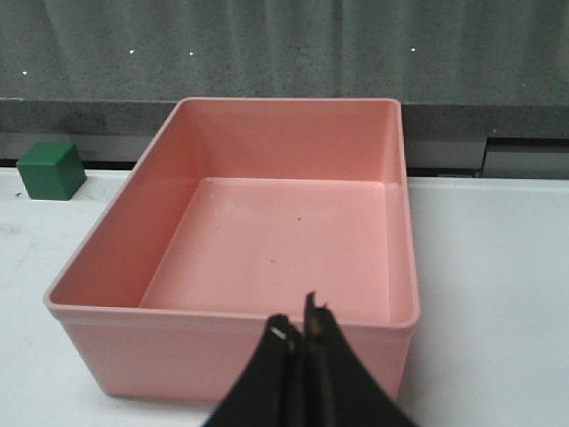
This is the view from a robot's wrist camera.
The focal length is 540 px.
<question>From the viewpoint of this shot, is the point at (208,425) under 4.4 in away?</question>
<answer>yes</answer>
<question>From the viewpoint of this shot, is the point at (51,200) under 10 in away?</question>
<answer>no</answer>
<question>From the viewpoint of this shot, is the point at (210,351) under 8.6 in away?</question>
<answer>no</answer>
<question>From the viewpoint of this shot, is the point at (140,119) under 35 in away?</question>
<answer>yes</answer>
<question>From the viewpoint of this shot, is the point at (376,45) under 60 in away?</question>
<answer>yes</answer>
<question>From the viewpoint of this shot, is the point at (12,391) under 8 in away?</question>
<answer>no</answer>
